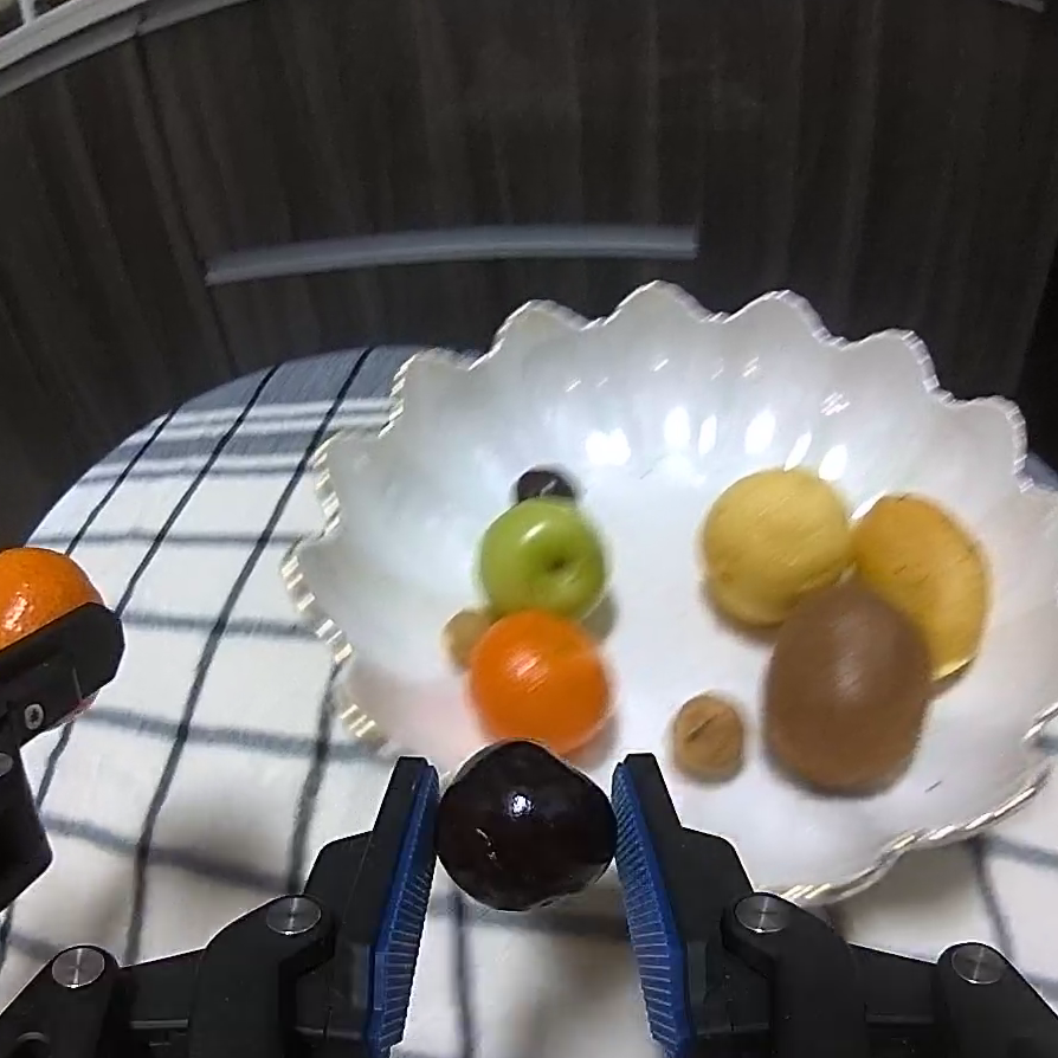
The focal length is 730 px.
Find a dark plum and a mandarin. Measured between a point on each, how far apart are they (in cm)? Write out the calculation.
Dark plum: pixel (524, 825), depth ≈ 11.0 cm
Mandarin: pixel (15, 606), depth ≈ 13.0 cm
Gap across the image ≈ 11.4 cm
Depth gap = 13.0 − 11.0 = 2.0 cm
Distance = √(gap across the image² + depth gap²) = √(11.4² + 2.0²) = 11.6 cm
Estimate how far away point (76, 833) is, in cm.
23.7
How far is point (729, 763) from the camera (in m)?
0.223
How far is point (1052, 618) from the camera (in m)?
0.201
